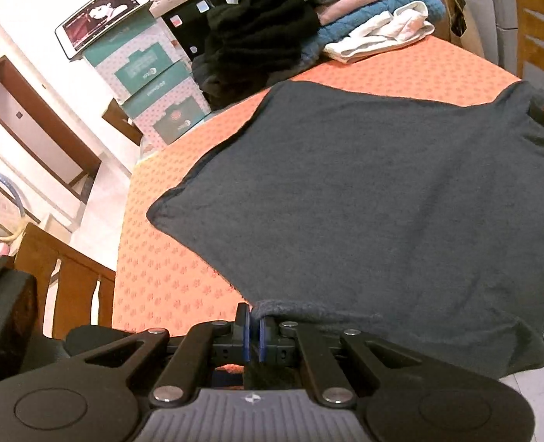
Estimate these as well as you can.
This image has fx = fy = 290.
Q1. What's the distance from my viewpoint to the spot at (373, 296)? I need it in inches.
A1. 9.5

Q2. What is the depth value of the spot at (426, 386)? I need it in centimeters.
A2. 5.3

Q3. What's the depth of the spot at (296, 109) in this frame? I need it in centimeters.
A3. 47.7

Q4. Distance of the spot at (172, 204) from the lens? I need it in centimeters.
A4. 44.3

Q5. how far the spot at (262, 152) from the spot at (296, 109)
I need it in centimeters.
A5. 11.4

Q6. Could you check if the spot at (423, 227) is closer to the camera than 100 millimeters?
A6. no

